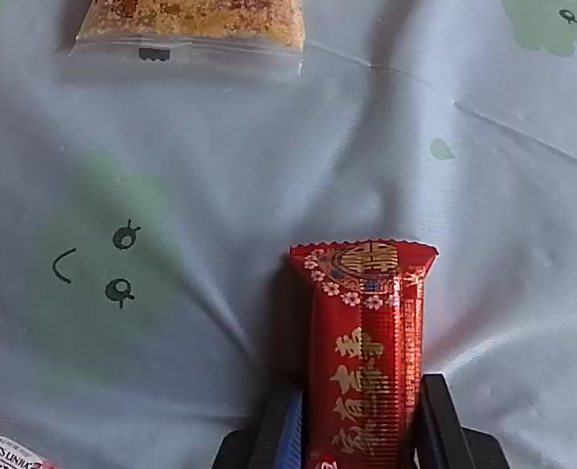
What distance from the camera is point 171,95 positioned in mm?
154

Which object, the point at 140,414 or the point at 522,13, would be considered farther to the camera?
the point at 522,13

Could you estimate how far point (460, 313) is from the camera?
0.127 meters

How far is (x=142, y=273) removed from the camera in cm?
13.2

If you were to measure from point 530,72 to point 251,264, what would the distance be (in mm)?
115

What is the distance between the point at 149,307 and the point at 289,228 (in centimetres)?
4.2

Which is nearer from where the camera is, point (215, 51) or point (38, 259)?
point (38, 259)

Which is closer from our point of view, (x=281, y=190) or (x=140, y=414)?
(x=140, y=414)

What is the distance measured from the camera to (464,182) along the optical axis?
142 millimetres

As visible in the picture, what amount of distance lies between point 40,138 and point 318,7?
4.02 inches

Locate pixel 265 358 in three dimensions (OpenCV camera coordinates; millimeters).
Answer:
(-6, 30, 124)

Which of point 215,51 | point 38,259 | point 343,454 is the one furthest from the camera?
point 215,51

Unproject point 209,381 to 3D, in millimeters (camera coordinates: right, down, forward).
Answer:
(-20, 35, 121)

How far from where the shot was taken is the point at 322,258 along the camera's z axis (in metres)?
0.125

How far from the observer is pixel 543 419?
0.376 feet

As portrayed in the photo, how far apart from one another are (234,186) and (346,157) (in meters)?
0.033

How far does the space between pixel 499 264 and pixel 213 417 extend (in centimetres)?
8.5

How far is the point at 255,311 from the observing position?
128 mm

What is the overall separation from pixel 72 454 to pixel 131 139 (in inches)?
3.50

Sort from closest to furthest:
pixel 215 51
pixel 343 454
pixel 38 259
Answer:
pixel 343 454, pixel 38 259, pixel 215 51

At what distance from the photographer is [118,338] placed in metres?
0.125

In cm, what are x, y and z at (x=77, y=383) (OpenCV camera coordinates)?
(-5.4, 3.7, 12.0)

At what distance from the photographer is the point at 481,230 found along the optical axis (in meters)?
0.136
